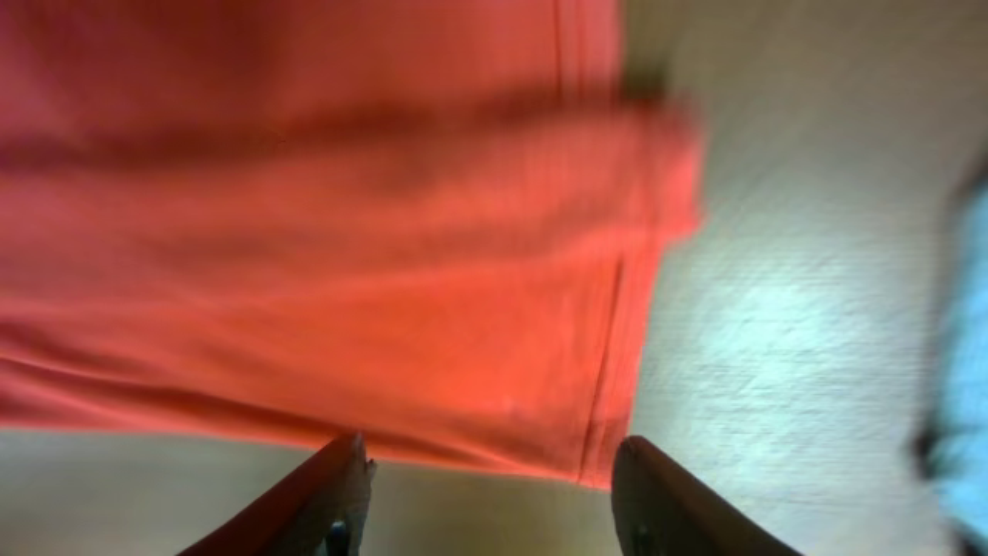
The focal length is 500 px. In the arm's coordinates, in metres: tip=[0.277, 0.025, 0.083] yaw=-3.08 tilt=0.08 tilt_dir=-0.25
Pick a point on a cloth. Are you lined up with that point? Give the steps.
Cloth: at (959, 454)
Where the gripper would land: (511, 275)
Offset right in the picture: about 0.164 m
Offset up in the picture: about -0.059 m
Picture right, in the arm's axes = (cos(yaw), sin(yaw)) = (cos(-3.08), sin(-3.08)) = (-0.998, -0.062)
Picture up, in the arm's axes = (-sin(yaw), cos(yaw)) = (0.062, -0.998)
Move = offset right * picture right + offset up * picture up = 0.164 * (-0.998, -0.062) + (-0.059) * (0.062, -0.998) = (-0.167, 0.049) m
Goal = tip + move = (0.277, 0.025) + (-0.167, 0.049) = (0.110, 0.074) m
Length of the move = sqrt((-0.167)^2 + 0.049^2) = 0.174 m
Lined up (within 0.02 m)? 0.174 >= 0.02, so no
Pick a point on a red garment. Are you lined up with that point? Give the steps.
Red garment: at (331, 244)
Where the gripper would land: (511, 275)
Offset right in the picture: about -0.065 m
Offset up in the picture: about 0.009 m
Picture right, in the arm's axes = (cos(yaw), sin(yaw)) = (cos(-3.08), sin(-3.08)) = (-0.998, -0.062)
Picture up, in the arm's axes = (-sin(yaw), cos(yaw)) = (0.062, -0.998)
Move = offset right * picture right + offset up * picture up = -0.065 * (-0.998, -0.062) + 0.009 * (0.062, -0.998) = (0.065, -0.005) m
Goal = tip + move = (0.277, 0.025) + (0.065, -0.005) = (0.342, 0.020) m
Length of the move = sqrt(0.065^2 + (-0.005)^2) = 0.065 m
Lined up (within 0.02 m)? 0.065 >= 0.02, so no
